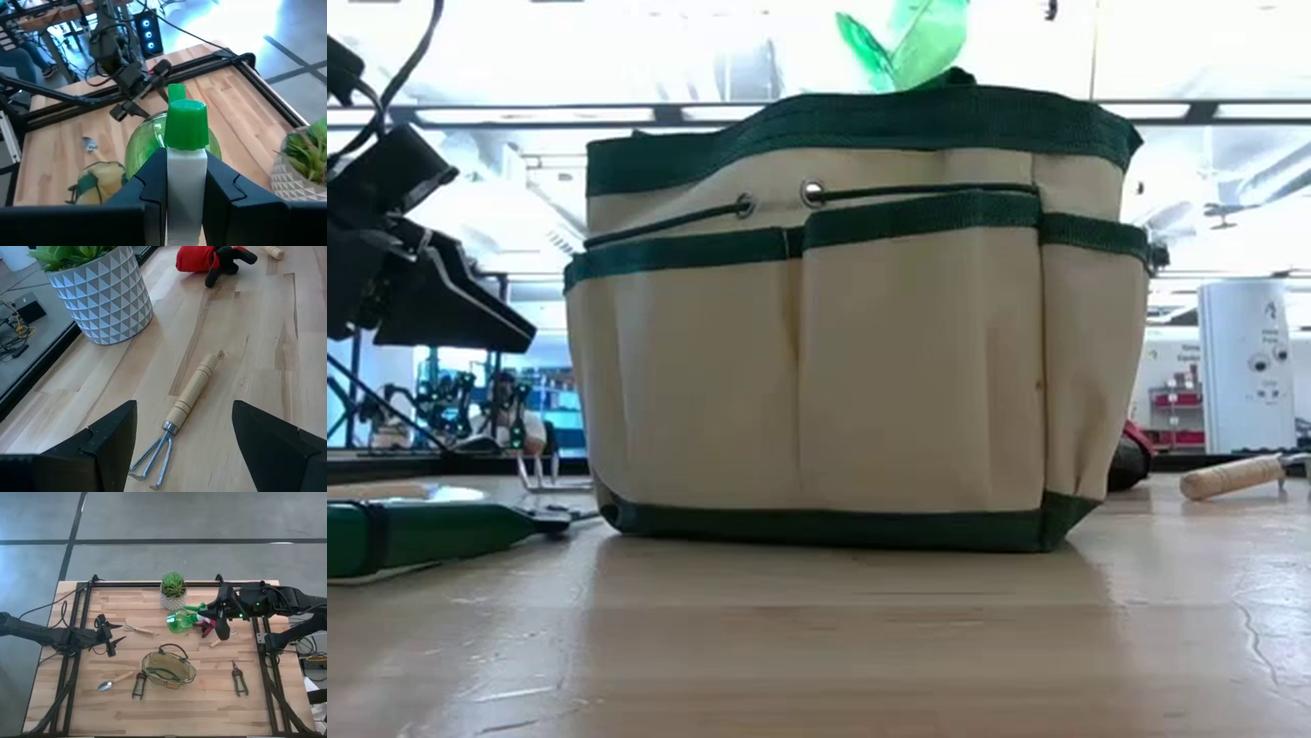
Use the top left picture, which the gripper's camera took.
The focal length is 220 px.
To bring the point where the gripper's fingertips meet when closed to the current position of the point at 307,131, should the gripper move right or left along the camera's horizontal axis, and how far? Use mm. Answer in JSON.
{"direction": "right", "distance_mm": 238}

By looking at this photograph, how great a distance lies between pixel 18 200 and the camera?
54.6 centimetres

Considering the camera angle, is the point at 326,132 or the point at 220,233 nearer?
the point at 220,233

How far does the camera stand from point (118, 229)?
35mm

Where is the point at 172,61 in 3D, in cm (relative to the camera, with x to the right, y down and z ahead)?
(3.3, -22.5, 80.8)

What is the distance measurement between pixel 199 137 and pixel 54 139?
675 millimetres

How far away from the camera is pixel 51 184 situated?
1.835ft

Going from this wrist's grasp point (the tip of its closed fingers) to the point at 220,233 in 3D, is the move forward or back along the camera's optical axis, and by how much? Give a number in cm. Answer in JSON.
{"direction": "back", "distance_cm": 4.0}

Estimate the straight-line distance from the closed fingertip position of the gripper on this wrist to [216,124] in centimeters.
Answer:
51.2

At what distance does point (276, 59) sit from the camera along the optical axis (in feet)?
6.637

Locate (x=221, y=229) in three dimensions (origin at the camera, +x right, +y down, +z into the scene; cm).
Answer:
(1.8, 3.3, 6.8)

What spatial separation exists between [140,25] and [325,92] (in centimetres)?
167.1

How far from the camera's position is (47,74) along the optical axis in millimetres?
2295

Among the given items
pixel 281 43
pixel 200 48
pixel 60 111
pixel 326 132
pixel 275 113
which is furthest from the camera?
pixel 281 43

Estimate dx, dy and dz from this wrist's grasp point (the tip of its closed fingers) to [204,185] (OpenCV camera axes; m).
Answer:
(0.005, 0.006, -0.027)

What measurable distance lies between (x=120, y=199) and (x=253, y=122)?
1.905 ft

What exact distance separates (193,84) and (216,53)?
0.532ft

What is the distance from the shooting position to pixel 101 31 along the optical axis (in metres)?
0.460

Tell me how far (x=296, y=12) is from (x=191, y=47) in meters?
2.375

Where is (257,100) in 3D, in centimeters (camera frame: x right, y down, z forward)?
(27.0, -6.4, 63.2)

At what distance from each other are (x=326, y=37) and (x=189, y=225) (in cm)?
270.7

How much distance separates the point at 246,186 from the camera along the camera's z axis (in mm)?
68

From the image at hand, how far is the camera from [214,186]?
0.073m

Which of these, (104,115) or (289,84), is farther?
(289,84)

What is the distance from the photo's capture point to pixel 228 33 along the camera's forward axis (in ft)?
7.995

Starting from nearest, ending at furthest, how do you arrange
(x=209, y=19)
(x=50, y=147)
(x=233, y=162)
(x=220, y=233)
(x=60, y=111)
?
(x=220, y=233), (x=233, y=162), (x=50, y=147), (x=60, y=111), (x=209, y=19)

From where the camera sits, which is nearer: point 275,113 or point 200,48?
point 275,113
